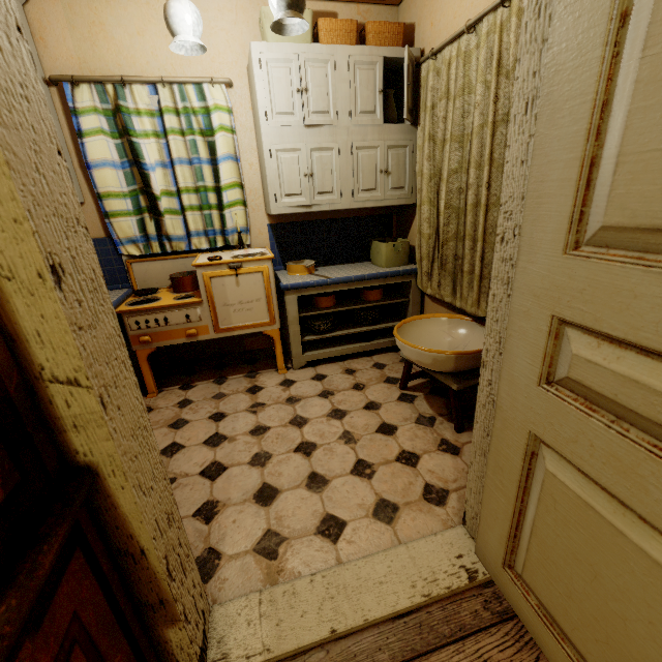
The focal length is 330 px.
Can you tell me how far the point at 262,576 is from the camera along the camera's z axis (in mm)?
1386

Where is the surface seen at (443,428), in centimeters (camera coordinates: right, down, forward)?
(74, 64, 217)

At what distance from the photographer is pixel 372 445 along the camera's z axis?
2.07 meters

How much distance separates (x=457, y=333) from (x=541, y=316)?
1647mm

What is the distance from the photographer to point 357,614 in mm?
1212

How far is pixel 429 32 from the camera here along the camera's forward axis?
2.47 meters

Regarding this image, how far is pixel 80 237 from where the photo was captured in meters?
0.71

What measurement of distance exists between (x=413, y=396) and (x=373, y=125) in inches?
85.3

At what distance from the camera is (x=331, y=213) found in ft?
10.7

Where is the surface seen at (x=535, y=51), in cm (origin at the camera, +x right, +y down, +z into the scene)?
(51, -69, 82)

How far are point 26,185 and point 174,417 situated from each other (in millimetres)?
2228

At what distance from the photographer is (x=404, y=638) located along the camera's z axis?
1162mm

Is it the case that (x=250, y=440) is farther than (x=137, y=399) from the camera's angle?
Yes

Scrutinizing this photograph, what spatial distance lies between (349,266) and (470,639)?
2.73 metres

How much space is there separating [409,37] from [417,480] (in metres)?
3.38

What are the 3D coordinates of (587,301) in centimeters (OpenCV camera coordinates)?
(59, -7, 76)

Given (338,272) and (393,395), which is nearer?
(393,395)

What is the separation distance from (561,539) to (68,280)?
54.2 inches

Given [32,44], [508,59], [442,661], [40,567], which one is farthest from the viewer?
[32,44]

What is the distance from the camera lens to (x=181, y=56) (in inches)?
101

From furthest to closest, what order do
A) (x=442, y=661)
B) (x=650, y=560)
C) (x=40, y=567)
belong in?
(x=442, y=661), (x=650, y=560), (x=40, y=567)

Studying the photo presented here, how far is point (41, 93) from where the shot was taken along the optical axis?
65 centimetres

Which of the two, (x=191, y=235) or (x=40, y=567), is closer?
(x=40, y=567)
